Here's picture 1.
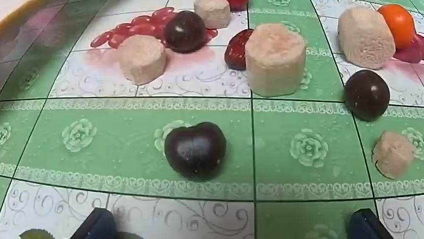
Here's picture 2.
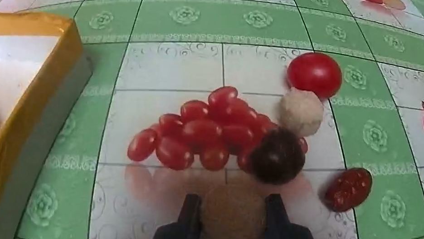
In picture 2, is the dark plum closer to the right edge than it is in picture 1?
yes
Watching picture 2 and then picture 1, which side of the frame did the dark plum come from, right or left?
right
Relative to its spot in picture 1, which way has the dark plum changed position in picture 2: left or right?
right
